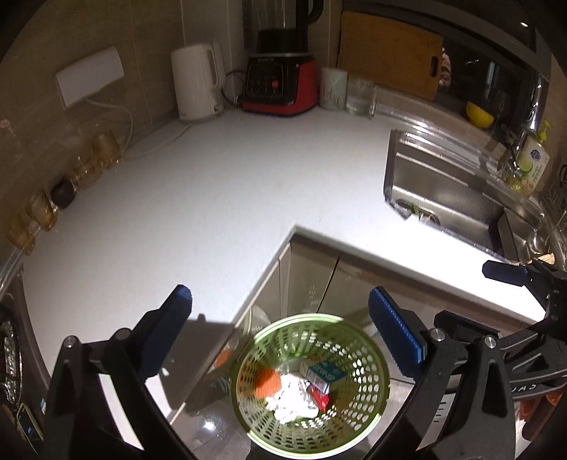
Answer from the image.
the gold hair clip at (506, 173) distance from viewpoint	gold hair clip not visible
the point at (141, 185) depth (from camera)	0.37 meters
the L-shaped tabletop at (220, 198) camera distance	0.33 meters
